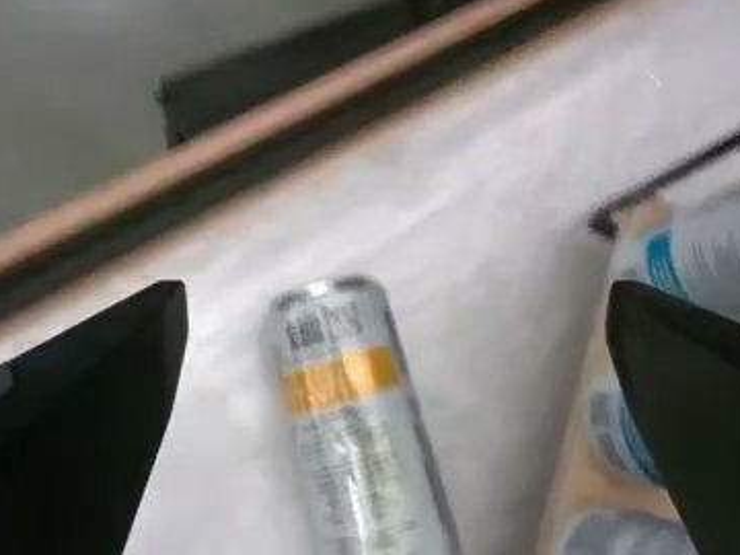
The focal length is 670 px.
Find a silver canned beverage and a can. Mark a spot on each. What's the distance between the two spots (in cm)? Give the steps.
Silver canned beverage: at (619, 523), depth ≈ 25.5 cm
Can: at (377, 502), depth ≈ 26.3 cm
Offset across the image ≈ 9.3 cm
Depth offset = 26.3 − 25.5 = 0.8 cm
Straight-line distance = √(offset across the image² + depth offset²) = √(9.3² + 0.8²) = 9.3 cm
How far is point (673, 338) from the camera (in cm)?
8.7
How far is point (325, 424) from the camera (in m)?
0.273
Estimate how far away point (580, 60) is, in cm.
41.8
